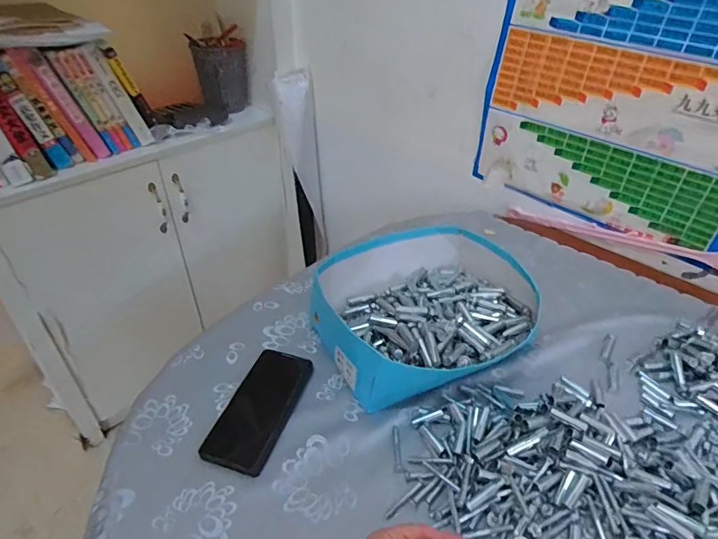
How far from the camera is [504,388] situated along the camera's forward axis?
0.591 meters

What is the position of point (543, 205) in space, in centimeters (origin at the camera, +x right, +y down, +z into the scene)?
(37.1, -12.9, 91.7)

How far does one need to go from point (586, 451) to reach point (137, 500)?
48.2 cm

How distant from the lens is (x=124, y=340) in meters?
1.306

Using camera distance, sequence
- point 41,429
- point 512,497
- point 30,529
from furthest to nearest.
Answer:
1. point 41,429
2. point 30,529
3. point 512,497

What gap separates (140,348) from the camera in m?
1.341

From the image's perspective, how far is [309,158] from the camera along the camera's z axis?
4.422ft

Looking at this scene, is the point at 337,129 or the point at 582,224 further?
the point at 337,129

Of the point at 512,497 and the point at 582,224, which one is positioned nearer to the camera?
the point at 512,497

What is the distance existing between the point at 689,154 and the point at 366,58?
28.92 inches

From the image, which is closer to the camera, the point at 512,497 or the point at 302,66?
the point at 512,497

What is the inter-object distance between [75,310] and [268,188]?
0.601 m

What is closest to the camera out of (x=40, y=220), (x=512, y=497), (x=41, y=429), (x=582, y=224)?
(x=512, y=497)

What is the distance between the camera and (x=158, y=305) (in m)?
1.325

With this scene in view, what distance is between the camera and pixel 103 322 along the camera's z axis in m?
1.249

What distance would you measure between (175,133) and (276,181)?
1.004ft

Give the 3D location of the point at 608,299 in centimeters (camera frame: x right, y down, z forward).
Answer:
(40.6, 4.8, 74.3)

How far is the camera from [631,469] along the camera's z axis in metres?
0.481

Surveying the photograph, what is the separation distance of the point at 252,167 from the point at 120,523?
0.983 metres

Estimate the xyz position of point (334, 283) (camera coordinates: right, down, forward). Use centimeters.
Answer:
(-3.6, 2.1, 68.9)

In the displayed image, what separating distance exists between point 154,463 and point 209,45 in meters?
1.070

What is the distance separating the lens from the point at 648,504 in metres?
0.455

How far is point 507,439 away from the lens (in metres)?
0.526
